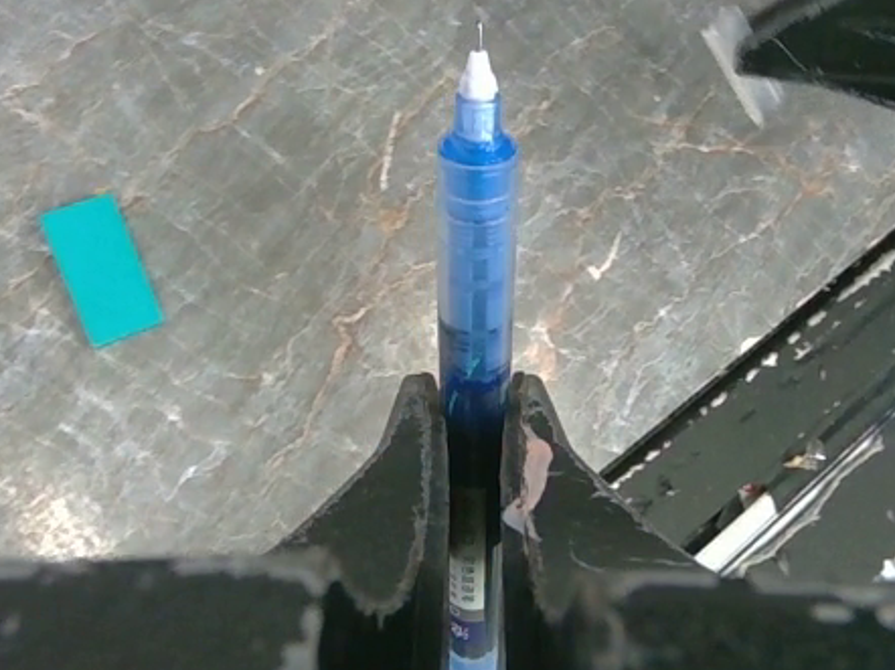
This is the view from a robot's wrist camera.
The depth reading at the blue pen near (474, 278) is 107 mm.
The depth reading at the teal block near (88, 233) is 302 mm.
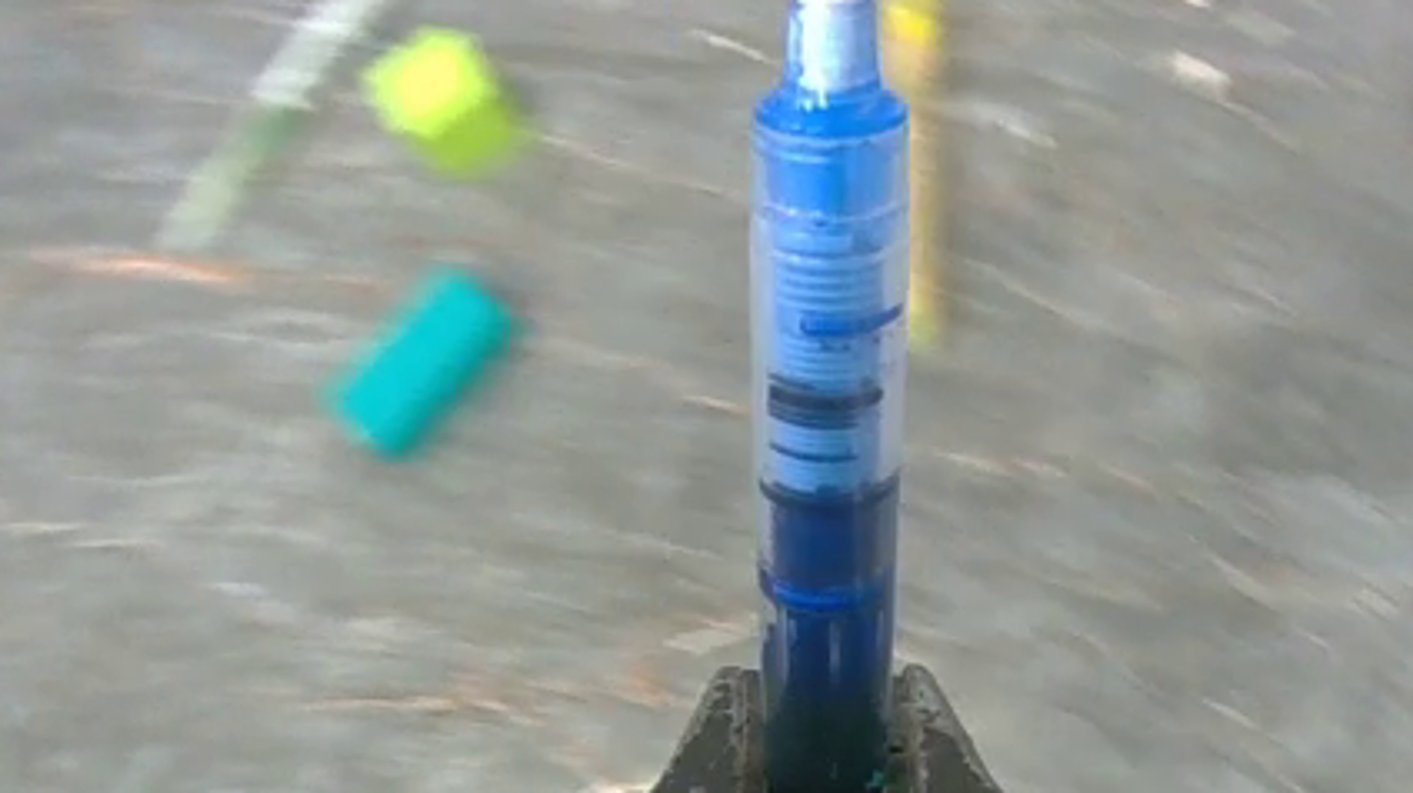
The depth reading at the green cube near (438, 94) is 382 mm.
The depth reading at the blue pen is 82 mm.
